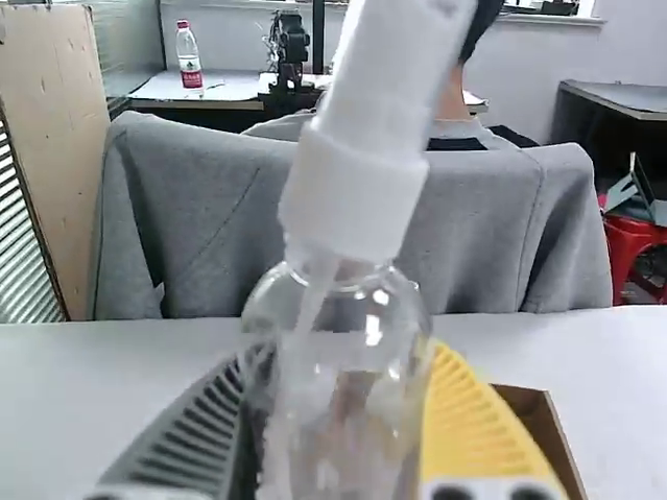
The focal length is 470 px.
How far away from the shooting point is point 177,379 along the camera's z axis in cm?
40.7

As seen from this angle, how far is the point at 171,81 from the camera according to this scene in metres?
1.57

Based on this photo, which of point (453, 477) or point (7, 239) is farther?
point (7, 239)

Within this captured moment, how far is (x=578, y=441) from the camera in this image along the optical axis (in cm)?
35.9

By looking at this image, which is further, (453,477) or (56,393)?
(56,393)

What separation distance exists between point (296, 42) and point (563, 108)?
1.46 metres

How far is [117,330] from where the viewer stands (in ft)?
1.51

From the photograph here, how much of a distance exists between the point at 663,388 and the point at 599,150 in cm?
176.7

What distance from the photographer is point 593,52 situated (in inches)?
81.27

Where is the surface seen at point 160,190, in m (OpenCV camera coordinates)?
(-0.167, -0.057, 0.455)

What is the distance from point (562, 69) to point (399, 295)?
2.36 meters

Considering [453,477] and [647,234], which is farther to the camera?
[647,234]

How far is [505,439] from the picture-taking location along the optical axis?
8.7cm

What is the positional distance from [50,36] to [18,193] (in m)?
0.28

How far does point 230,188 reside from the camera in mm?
441

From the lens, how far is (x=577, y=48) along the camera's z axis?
2.06 metres

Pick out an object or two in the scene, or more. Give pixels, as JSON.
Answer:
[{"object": "upright clear bottle", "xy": [342, 363]}]

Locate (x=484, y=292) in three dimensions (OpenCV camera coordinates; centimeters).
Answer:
(16.2, 4.6, 50.5)
